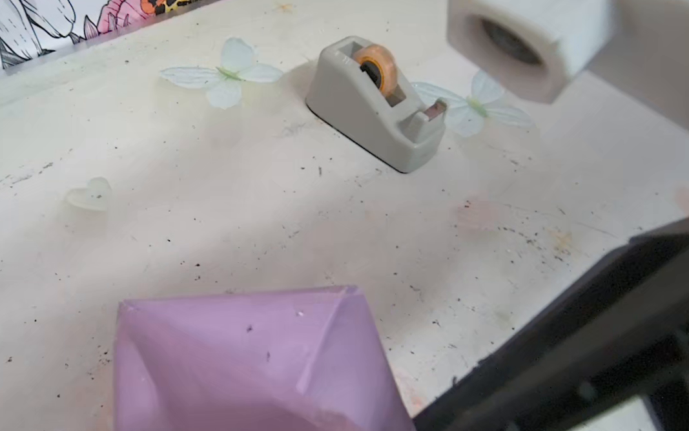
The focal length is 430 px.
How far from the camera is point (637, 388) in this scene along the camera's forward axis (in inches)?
3.37

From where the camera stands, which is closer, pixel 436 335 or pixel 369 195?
pixel 436 335

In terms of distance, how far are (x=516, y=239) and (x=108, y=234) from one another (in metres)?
0.305

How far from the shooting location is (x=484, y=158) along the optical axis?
43.0cm

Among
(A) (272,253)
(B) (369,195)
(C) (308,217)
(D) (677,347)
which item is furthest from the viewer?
(B) (369,195)

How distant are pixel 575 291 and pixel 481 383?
0.101 ft

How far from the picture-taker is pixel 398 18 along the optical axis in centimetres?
56.8

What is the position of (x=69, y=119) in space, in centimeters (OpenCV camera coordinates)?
(-23.7, -7.9, 34.1)

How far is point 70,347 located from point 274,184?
18.9 cm

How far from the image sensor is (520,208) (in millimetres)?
398

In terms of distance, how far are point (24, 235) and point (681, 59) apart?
32.5cm

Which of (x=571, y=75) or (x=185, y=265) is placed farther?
(x=185, y=265)

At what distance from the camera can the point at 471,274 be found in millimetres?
340

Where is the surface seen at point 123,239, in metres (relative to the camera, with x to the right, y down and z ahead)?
(-0.155, 0.015, 0.280)

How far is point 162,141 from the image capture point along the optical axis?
35.1cm

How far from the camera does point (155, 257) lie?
278 mm

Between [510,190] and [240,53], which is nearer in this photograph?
[510,190]

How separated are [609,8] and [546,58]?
12mm

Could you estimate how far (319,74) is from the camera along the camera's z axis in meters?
0.401

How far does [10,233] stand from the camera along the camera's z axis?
258mm

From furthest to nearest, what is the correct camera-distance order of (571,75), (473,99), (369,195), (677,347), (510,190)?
(473,99) → (510,190) → (369,195) → (571,75) → (677,347)

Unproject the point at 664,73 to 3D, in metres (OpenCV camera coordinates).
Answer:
(0.060, -0.025, 0.107)

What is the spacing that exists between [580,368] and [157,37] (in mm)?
472
